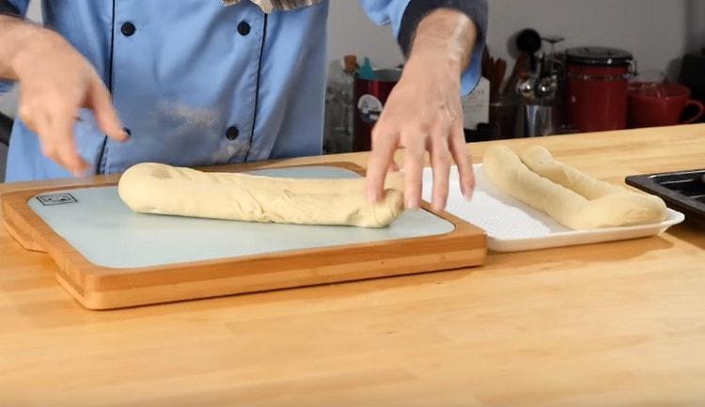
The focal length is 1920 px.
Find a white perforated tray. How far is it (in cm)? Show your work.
Pixel: (526, 219)
Opposite edges: (425, 198), (679, 223)
Span in the image = √((679 − 425)² + (223 − 198)²) = 255 px
Actual span ≈ 25.4 cm
Distance = focal length × actual span ÷ span in the image = 1920 × 25.4 ÷ 255 = 191.2 cm
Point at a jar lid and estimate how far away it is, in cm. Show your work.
Pixel: (599, 56)
Opposite edges: (566, 54), (633, 58)
Span in the image = √((633 − 566)² + (58 − 54)²) = 67 px
Actual span ≈ 11.8 cm
Distance = focal length × actual span ÷ span in the image = 1920 × 11.8 ÷ 67 = 338.1 cm
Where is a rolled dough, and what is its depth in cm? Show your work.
Pixel: (254, 196)
Opposite edges: (118, 185), (400, 208)
Span in the image = √((400 − 118)² + (208 − 185)²) = 283 px
Actual span ≈ 27.2 cm
Distance = focal length × actual span ÷ span in the image = 1920 × 27.2 ÷ 283 = 184.5 cm
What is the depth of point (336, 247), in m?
1.76
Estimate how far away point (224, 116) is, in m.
2.16
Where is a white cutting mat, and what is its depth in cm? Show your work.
Pixel: (204, 238)
Opposite edges: (50, 226), (452, 226)
Span in the image = 452 − 50 = 402 px
Actual span ≈ 38.0 cm
Distance = focal length × actual span ÷ span in the image = 1920 × 38.0 ÷ 402 = 181.5 cm
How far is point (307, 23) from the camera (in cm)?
216.3
